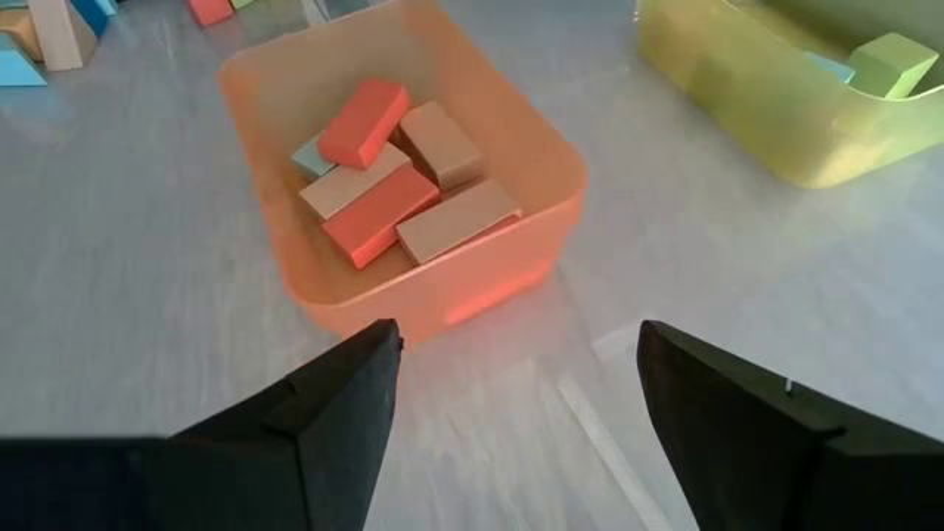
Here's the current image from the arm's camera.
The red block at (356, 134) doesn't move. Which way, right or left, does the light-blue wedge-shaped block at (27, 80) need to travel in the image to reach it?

right

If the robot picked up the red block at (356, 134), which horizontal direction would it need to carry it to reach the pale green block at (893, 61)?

right

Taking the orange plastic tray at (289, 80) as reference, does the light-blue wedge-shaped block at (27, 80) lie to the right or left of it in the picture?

left

